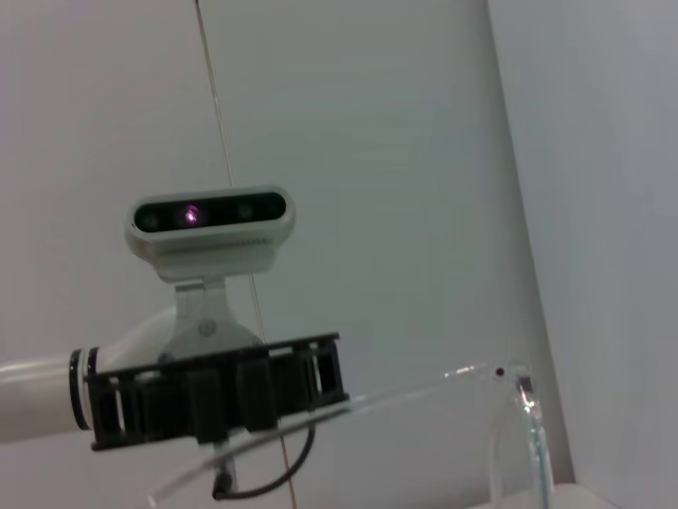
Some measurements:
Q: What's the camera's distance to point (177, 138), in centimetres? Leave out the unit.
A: 77.6
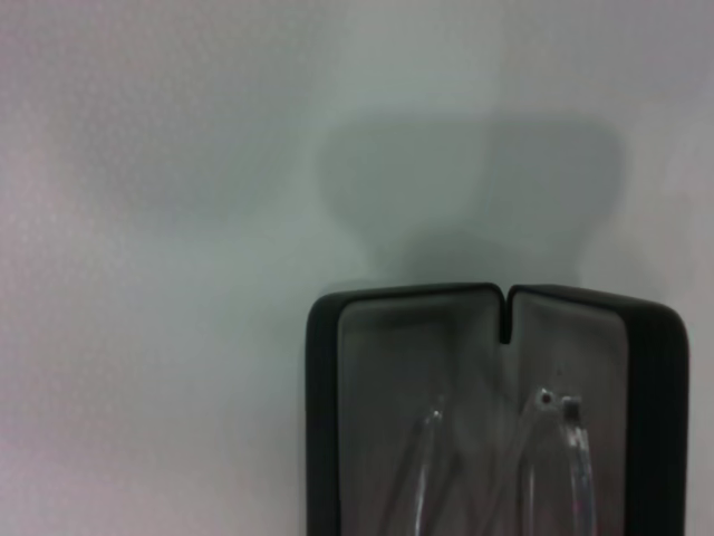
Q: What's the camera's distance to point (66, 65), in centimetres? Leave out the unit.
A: 18.8
